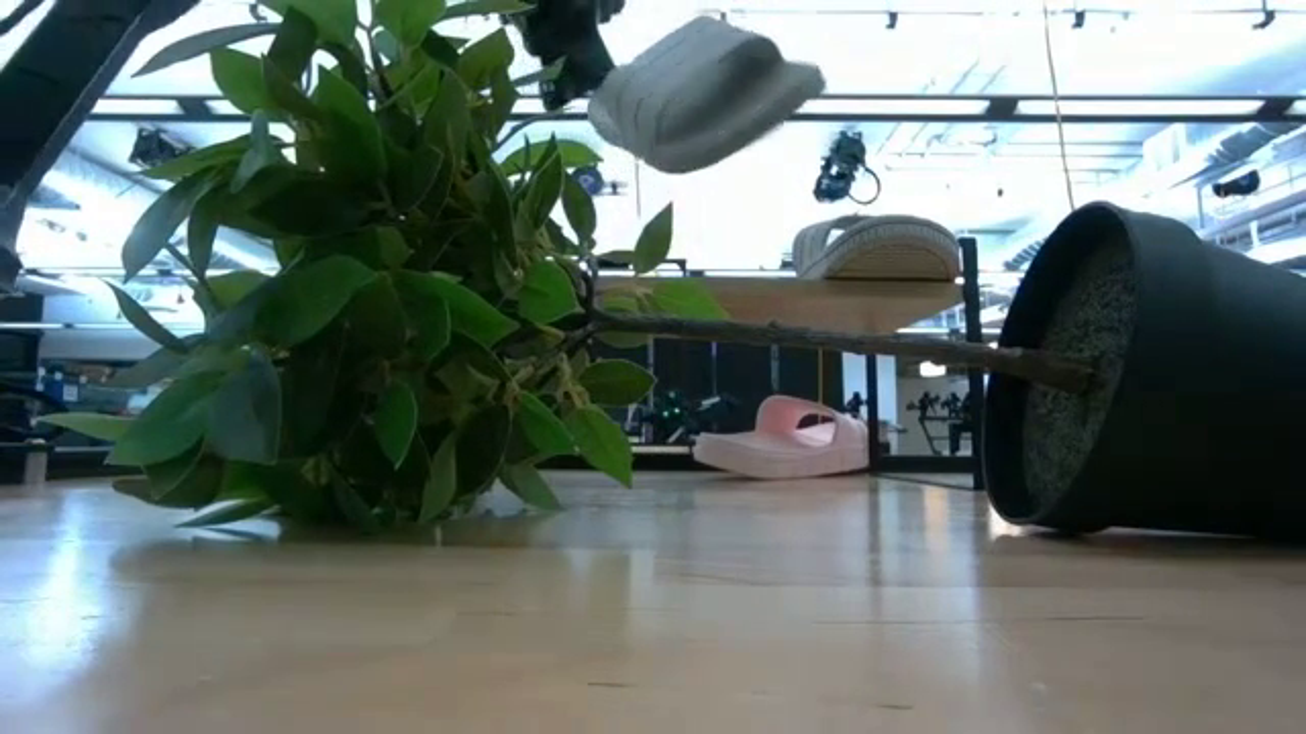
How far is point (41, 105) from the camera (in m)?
0.41
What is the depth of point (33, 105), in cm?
40.5
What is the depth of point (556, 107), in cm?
66.9
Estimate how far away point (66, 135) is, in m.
0.43
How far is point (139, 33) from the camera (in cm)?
45.7
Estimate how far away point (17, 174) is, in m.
0.40
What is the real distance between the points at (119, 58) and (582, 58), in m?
0.33
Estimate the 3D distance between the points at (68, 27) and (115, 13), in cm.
2.8
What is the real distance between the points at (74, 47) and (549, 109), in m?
0.36
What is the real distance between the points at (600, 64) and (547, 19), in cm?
5.4
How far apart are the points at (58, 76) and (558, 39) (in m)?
0.34
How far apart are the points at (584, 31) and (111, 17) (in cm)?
33.0
